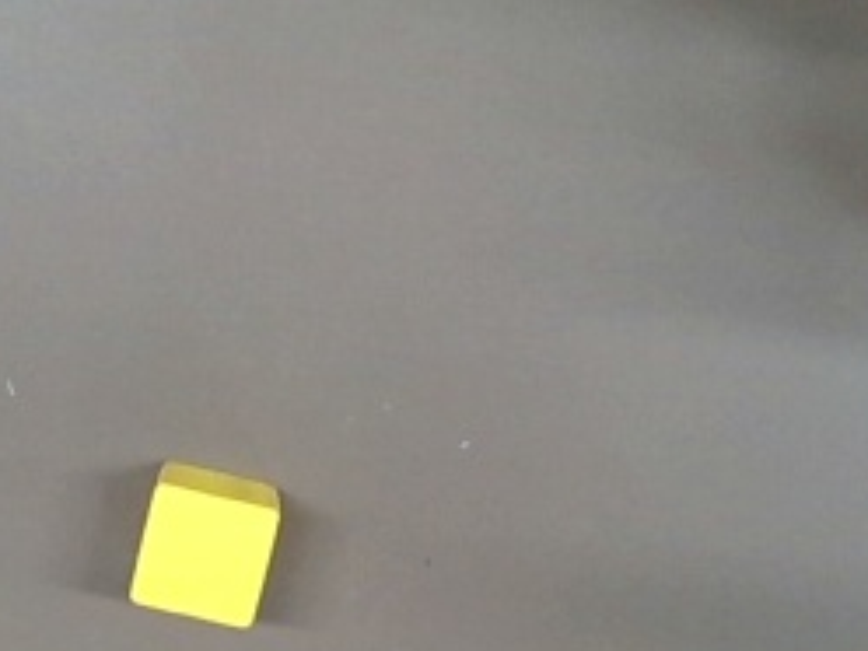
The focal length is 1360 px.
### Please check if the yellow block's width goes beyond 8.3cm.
Nope.

